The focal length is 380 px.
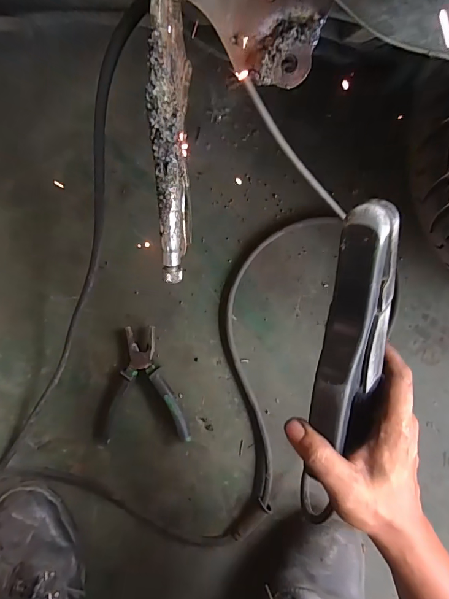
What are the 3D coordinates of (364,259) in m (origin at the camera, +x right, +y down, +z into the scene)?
(0.086, -0.025, 0.232)

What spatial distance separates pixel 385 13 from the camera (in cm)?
20.4

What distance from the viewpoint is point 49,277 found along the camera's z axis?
0.568m

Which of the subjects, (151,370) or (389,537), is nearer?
(389,537)

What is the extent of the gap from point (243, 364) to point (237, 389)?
0.119 ft

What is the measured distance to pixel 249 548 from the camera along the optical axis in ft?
1.654

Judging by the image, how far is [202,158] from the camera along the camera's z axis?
549mm

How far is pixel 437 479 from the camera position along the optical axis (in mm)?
490

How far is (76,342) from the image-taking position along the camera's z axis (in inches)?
21.65

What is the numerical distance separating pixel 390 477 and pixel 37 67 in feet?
2.234

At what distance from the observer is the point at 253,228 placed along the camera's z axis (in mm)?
534

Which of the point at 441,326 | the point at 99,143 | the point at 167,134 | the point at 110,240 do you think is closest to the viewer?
the point at 167,134

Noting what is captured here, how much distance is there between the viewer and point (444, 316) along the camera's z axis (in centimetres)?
49.7

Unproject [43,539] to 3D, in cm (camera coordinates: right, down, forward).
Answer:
(-23.4, 31.1, 48.7)

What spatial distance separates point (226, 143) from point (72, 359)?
1.271 feet

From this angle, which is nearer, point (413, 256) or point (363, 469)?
point (363, 469)

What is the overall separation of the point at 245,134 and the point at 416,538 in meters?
0.507

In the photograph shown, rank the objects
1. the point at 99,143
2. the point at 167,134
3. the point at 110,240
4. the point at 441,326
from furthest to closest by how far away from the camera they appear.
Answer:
the point at 110,240
the point at 441,326
the point at 99,143
the point at 167,134

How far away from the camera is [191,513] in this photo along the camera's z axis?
0.523 m

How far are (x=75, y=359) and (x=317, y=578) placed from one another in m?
0.421

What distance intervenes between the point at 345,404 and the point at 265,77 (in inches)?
9.80

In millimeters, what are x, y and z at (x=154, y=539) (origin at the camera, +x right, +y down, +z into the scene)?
(-98, 337, 528)

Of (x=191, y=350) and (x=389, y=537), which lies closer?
(x=389, y=537)
